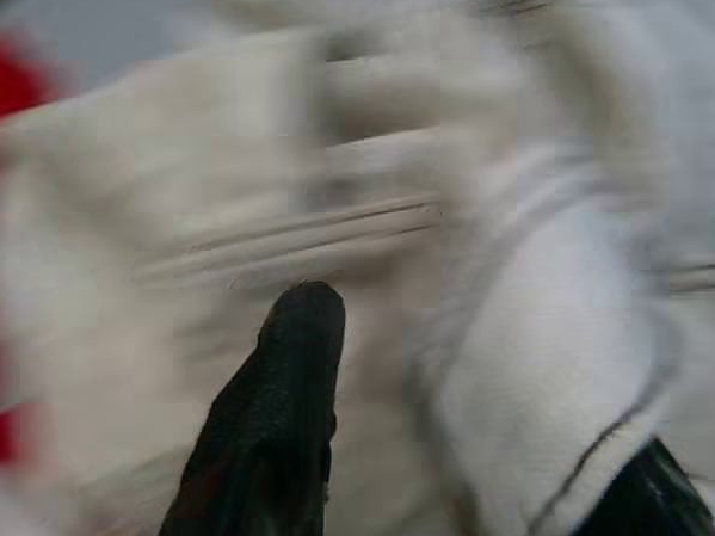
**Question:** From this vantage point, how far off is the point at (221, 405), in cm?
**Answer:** 7.1 centimetres

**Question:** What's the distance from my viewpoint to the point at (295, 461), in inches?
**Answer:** 2.5 inches

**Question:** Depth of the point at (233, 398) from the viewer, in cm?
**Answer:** 6.9 centimetres

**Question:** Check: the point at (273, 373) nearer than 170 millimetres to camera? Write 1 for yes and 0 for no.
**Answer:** 1

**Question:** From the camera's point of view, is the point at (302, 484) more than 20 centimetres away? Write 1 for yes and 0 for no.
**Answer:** 0

